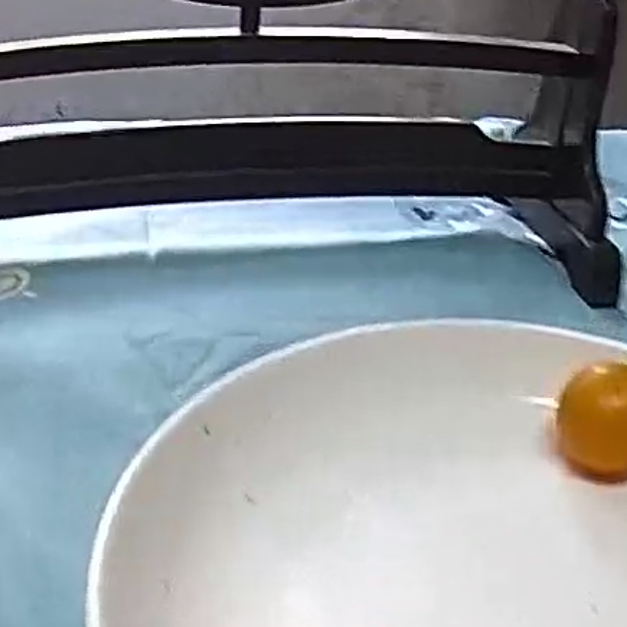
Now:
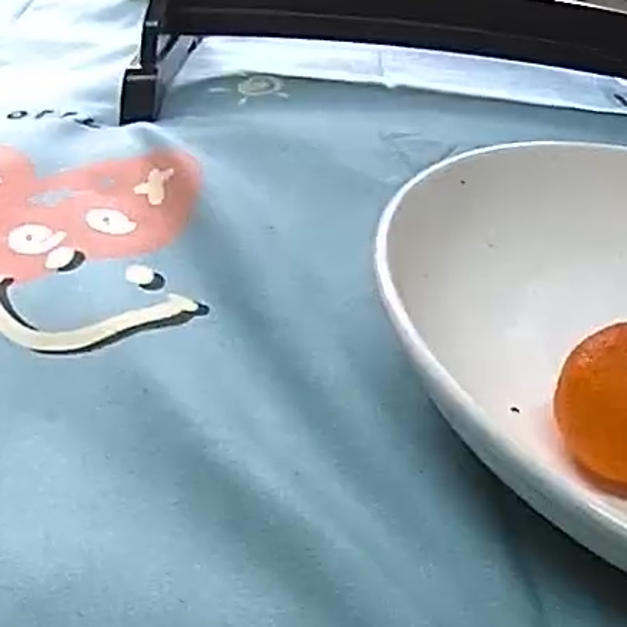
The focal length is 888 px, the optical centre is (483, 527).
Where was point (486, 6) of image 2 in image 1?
[250, 141]
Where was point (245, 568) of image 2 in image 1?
out of view
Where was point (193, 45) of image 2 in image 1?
out of view
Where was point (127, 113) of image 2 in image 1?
out of view
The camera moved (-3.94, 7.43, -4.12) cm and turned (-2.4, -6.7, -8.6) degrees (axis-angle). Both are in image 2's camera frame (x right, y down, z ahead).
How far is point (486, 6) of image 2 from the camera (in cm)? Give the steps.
Same point in image 1: (250, 141)
Lens distortion: too large to triangulate
Estimated depth ≈ 43.0 cm
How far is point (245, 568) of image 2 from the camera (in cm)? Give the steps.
Same point in image 1: out of view, so can't triangulate
Estimated depth ≈ 20.1 cm
